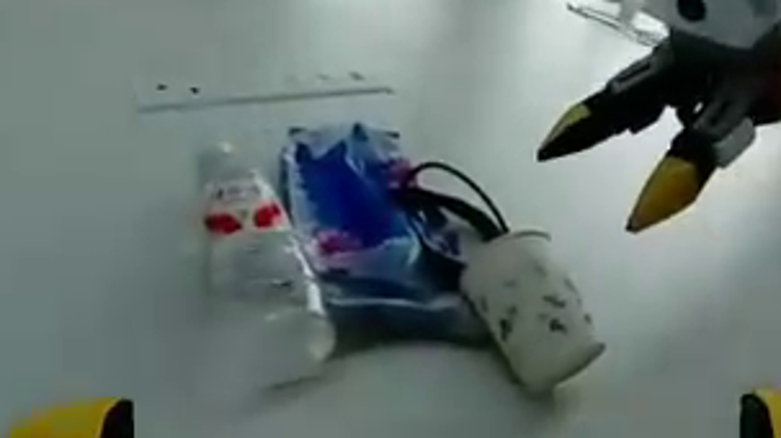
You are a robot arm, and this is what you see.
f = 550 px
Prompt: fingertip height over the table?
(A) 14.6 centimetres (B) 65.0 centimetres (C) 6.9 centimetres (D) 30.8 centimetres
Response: A

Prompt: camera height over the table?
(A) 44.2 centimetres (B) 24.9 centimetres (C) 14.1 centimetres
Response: B

